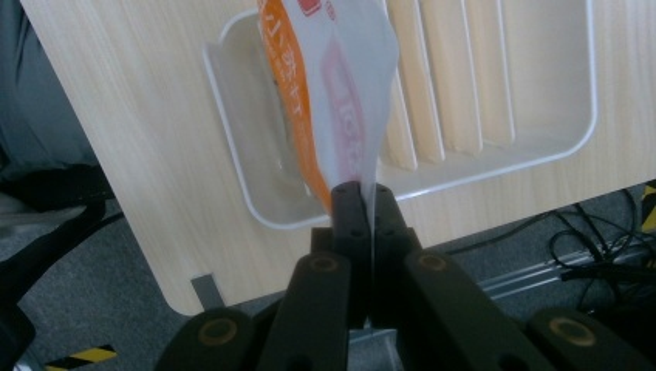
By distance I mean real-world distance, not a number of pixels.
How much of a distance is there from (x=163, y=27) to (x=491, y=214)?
33.5 centimetres

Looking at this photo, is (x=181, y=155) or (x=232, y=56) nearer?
(x=232, y=56)

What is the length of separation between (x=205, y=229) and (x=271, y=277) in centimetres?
7.9

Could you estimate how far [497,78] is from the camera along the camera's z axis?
256 millimetres

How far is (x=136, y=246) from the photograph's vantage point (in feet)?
3.345

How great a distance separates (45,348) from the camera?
1.092 meters

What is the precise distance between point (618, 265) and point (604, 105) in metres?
0.893

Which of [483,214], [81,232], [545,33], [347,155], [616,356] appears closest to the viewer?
[616,356]

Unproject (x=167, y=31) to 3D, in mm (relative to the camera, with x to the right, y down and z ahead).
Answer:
(-129, -124, 270)

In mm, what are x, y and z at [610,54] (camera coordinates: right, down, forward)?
(249, -115, 294)

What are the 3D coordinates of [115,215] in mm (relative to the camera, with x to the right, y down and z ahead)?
(-437, 63, 689)

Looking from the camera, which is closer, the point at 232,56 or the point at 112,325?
the point at 232,56

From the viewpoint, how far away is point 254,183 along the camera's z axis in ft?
0.792

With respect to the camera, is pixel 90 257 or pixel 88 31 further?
pixel 90 257

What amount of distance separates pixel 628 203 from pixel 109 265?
1.508 metres

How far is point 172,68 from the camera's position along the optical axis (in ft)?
0.908

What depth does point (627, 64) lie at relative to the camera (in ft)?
0.974

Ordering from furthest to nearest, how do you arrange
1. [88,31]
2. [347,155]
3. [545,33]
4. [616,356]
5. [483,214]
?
1. [483,214]
2. [88,31]
3. [545,33]
4. [347,155]
5. [616,356]

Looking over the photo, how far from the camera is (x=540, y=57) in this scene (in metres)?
0.239

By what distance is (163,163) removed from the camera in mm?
295

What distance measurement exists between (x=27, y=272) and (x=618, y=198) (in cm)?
123.1

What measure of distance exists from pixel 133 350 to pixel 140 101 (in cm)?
114.3

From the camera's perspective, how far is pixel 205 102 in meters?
0.285
